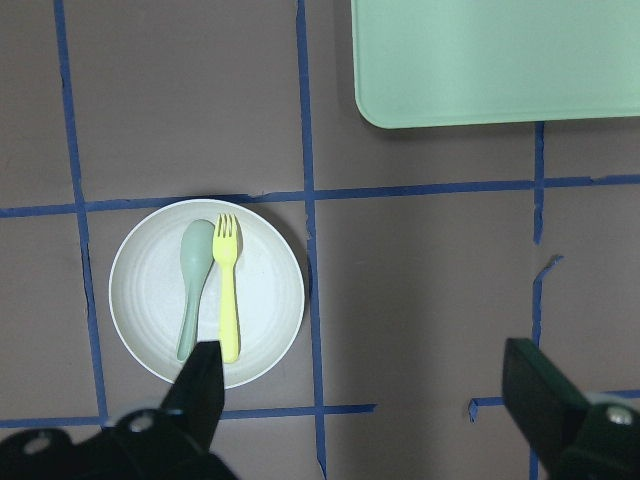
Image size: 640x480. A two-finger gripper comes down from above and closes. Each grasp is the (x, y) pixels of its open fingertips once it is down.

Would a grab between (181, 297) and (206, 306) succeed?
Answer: Yes

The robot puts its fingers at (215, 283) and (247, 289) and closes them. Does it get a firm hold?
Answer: Yes

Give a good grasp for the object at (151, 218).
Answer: [[169, 281], [253, 283]]

